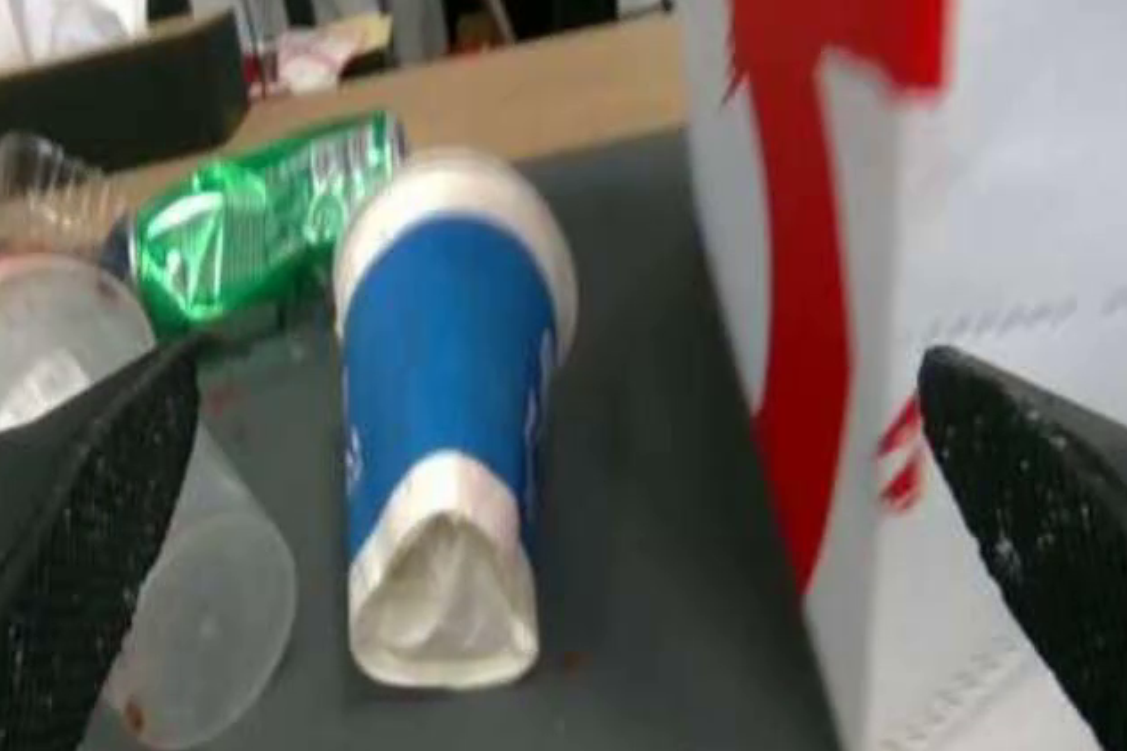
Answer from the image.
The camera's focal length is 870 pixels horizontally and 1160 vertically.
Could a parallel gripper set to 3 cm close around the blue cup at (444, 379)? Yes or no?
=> No
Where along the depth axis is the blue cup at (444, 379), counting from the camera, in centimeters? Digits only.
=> 25.8
